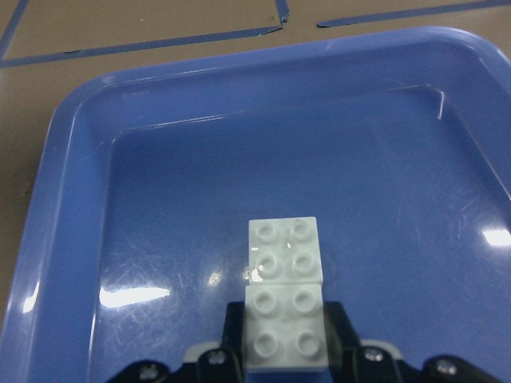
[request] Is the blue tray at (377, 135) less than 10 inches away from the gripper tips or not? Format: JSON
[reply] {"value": true}
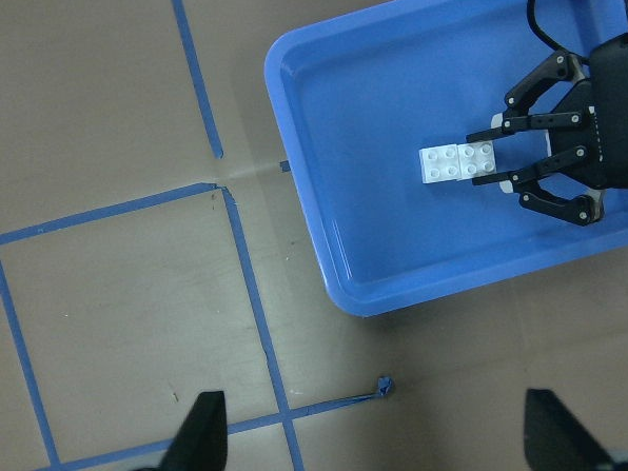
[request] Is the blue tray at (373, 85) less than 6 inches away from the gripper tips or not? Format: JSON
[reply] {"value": false}
